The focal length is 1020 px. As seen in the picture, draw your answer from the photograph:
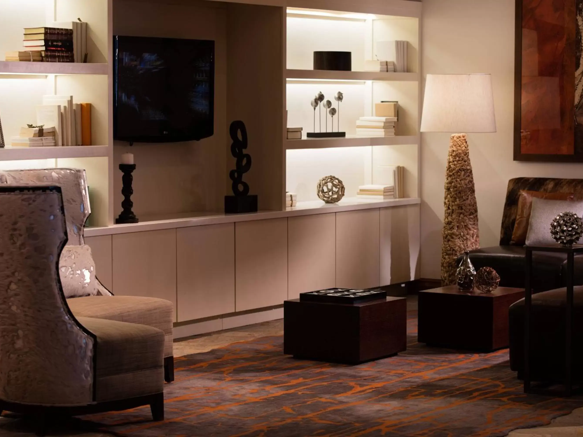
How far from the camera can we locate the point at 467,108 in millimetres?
7229

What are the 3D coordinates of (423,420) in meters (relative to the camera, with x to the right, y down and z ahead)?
(0.57, 0.88, 4.44)

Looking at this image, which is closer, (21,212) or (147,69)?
(21,212)

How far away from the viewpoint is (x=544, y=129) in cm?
764

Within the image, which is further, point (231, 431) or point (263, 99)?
point (263, 99)

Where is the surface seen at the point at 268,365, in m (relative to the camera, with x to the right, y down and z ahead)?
(-0.13, 0.80, 5.59)

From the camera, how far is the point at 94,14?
5985 mm

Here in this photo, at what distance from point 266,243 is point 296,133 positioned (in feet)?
2.82

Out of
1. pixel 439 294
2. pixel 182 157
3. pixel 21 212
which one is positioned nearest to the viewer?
pixel 21 212

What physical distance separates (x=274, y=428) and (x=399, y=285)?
13.4ft

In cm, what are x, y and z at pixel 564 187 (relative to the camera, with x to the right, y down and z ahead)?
(195, -22, 729)

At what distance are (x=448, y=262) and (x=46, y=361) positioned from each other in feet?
13.0

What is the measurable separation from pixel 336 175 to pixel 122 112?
239 centimetres

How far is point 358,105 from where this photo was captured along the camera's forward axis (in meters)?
8.37

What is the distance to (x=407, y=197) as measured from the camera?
839 centimetres

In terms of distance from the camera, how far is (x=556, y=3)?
7531mm

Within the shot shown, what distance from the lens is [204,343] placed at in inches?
249

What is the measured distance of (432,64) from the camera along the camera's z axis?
27.1ft

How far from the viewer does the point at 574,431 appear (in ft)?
13.9

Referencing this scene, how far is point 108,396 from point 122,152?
2.72m

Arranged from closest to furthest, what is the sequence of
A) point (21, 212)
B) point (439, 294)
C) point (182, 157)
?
point (21, 212) < point (439, 294) < point (182, 157)

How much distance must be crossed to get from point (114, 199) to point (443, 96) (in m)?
2.43
